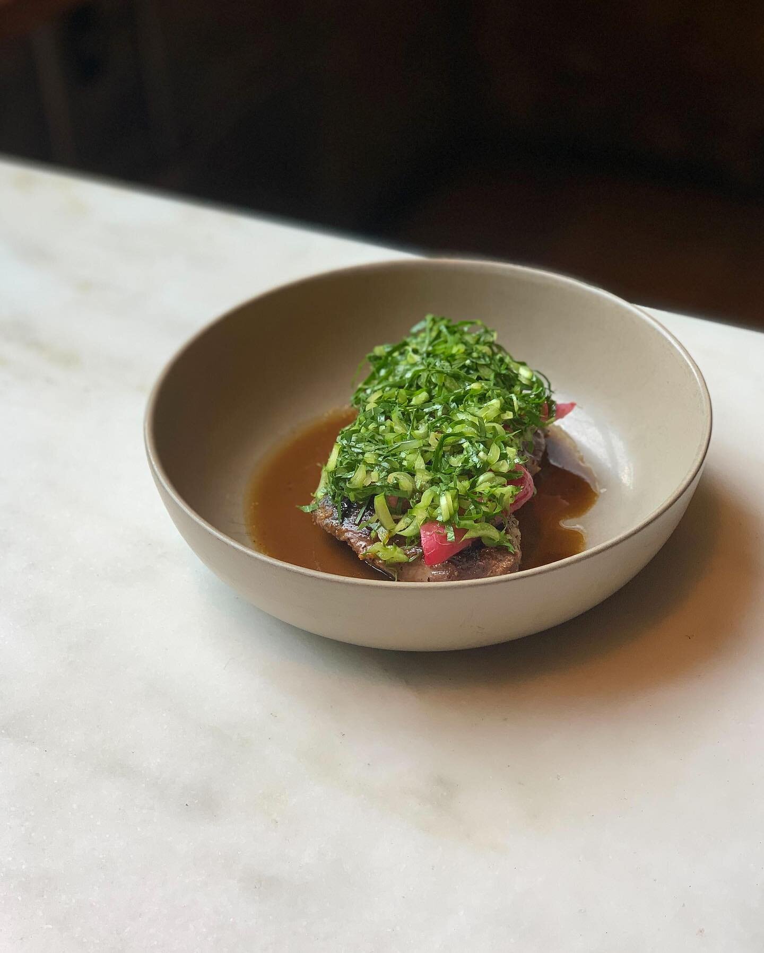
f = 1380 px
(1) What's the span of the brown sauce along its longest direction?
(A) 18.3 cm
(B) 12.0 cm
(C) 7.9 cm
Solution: (B)
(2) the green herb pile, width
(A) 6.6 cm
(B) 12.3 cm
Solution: (A)
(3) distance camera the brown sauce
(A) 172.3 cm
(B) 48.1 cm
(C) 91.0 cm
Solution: (B)
